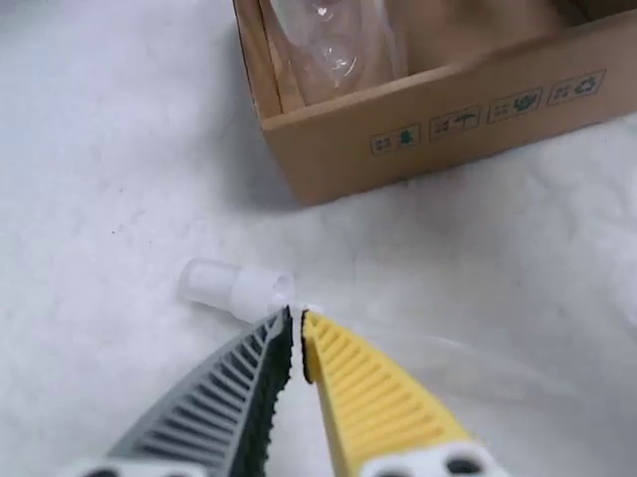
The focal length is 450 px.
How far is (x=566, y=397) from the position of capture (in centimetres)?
14.8

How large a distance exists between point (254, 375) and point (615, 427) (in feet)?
0.39

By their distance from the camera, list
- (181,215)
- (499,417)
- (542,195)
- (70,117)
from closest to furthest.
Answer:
(499,417) < (542,195) < (181,215) < (70,117)

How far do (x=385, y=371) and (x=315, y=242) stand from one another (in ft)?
0.31

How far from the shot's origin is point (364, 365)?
0.11 metres

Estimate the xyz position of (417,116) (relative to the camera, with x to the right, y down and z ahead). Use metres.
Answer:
(0.035, -0.044, 0.160)

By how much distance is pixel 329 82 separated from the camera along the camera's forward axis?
0.23 metres

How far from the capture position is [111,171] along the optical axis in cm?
23.3

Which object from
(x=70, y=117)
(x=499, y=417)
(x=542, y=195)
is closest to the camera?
(x=499, y=417)

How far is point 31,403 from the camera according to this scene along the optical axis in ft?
0.60

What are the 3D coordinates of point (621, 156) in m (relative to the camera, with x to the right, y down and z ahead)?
(0.122, -0.034, 0.183)

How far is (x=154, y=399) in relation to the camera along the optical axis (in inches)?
6.89

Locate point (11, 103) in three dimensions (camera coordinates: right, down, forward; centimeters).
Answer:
(-18.8, -8.3, 27.4)

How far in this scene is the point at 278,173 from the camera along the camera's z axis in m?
0.21

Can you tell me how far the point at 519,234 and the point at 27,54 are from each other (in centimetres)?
31.8

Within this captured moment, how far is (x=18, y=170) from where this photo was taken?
246 mm

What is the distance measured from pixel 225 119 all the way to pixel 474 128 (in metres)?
0.13

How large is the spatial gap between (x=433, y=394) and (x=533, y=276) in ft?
0.19

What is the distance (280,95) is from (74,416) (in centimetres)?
17.1

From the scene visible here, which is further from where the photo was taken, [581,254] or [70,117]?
[70,117]

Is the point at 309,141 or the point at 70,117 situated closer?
the point at 309,141

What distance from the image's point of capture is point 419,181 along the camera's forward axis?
0.20 m

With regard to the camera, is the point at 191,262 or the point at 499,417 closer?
the point at 499,417
